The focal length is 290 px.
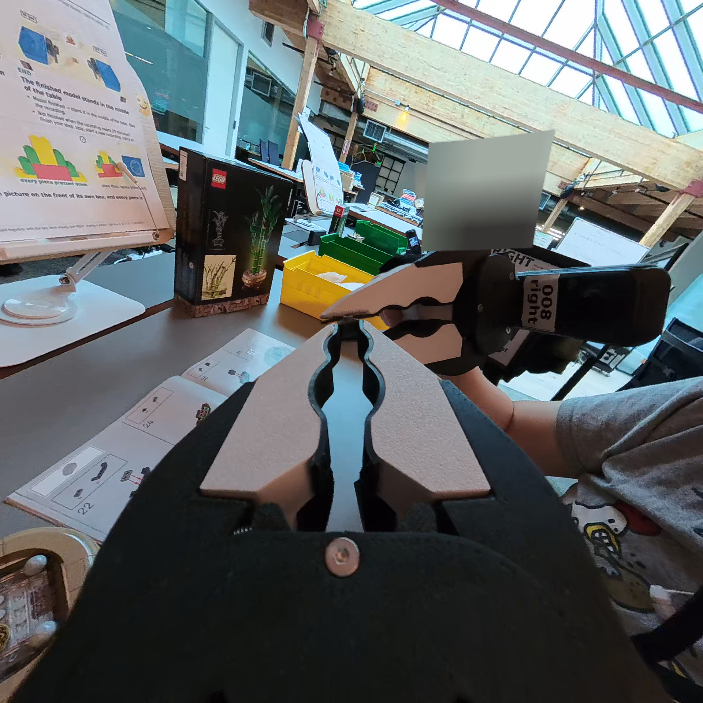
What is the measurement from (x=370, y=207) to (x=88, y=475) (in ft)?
10.034

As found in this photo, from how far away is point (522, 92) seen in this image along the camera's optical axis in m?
4.820

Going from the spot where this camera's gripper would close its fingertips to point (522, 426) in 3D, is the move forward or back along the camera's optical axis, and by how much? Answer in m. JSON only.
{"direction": "forward", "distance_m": 0.249}

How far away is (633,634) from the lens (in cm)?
23.0

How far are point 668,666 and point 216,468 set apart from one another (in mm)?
356

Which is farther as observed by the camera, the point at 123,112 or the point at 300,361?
the point at 123,112

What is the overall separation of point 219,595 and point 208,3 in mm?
7215

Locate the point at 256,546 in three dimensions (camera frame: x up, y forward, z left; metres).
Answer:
(-0.034, 0.052, 0.017)

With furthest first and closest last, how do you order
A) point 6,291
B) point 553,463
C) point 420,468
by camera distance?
point 6,291
point 553,463
point 420,468

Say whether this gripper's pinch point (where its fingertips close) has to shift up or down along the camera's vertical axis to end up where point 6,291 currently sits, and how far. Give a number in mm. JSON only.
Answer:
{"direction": "up", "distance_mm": 72}

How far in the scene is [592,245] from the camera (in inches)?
126.64

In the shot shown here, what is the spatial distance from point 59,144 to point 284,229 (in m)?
1.039

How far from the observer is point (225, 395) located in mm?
402

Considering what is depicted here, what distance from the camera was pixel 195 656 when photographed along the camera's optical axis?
0.040m

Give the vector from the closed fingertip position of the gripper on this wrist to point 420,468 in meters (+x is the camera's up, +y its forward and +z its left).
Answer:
(-0.042, -0.084, -0.017)

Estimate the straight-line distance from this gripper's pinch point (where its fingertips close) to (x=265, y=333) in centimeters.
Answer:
46.5

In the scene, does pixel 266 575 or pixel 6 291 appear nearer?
pixel 266 575

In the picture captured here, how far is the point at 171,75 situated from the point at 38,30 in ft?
20.108

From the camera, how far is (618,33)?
4.670 metres

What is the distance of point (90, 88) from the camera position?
34.8cm

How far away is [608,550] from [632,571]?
0.021 metres

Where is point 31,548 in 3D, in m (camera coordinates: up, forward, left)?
(-0.122, 0.182, 0.197)

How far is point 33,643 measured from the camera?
15.4 cm

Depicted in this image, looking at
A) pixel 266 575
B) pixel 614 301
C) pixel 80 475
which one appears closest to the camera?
pixel 266 575

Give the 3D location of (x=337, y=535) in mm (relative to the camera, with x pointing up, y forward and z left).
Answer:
(-33, 53, 2)

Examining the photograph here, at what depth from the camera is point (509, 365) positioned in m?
0.769
